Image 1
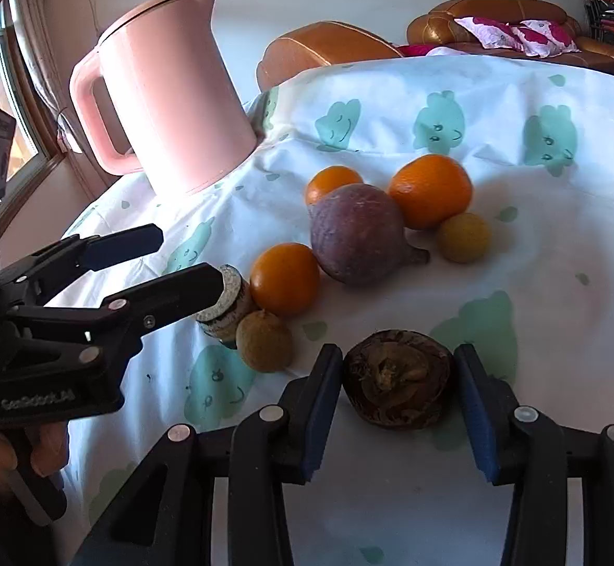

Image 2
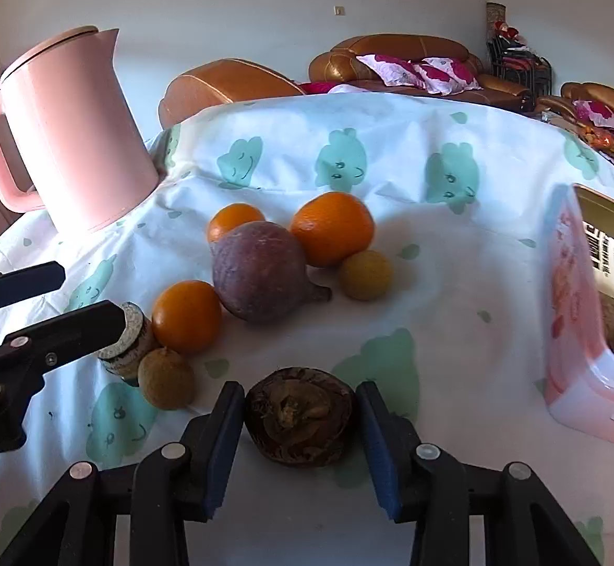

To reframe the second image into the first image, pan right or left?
left
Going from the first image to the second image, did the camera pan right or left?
right
